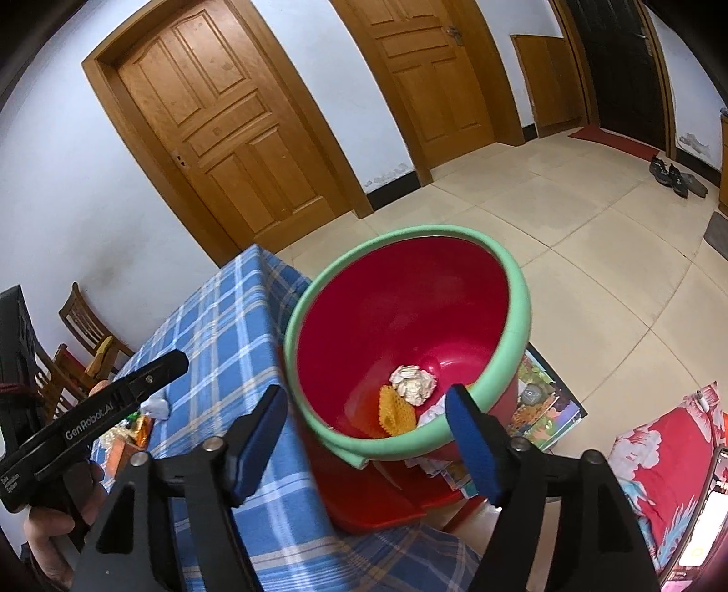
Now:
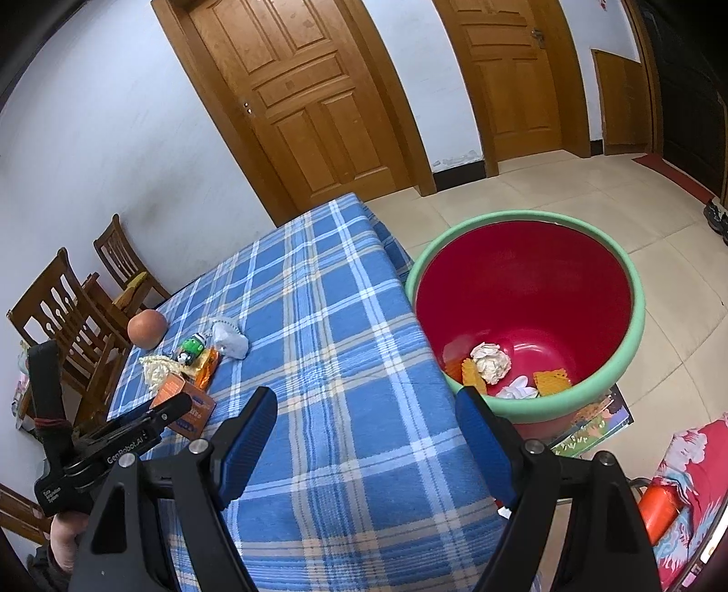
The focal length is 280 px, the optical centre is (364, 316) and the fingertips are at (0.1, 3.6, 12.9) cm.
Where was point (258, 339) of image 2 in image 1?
[175, 400]
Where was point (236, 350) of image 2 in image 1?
[160, 412]
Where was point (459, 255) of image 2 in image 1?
[342, 292]
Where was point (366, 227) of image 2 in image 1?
[255, 281]
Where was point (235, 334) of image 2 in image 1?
[157, 400]
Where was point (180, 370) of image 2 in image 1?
[126, 433]
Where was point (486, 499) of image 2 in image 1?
[320, 539]
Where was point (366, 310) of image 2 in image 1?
[241, 368]
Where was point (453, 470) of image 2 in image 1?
[295, 509]
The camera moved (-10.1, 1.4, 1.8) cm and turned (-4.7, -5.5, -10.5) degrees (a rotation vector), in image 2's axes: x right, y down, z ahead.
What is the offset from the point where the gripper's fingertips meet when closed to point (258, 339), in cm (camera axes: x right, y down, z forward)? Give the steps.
Match in image 1: (175, 400)
Lens distortion: too large to triangulate
Estimated depth: about 28.1 cm
Right of the camera: about -11.3 cm
Down from the camera: about 2.4 cm
From the fingertips = (right, down, depth) - fingertips = (-11.3, 2.4, 28.1) - (0.1, 3.6, 12.9) = (-11.4, -1.2, 15.2) cm
Between the fingers? no
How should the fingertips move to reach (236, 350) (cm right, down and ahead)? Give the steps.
Match in image 1: (160, 412)
Lens distortion: too large to triangulate
Estimated depth: about 26.0 cm
Right of the camera: about -12.9 cm
Down from the camera: about 3.4 cm
From the fingertips = (right, down, depth) - fingertips = (-12.9, 3.4, 26.0) - (0.1, 3.6, 12.9) = (-13.0, -0.2, 13.1) cm
Between the fingers? no
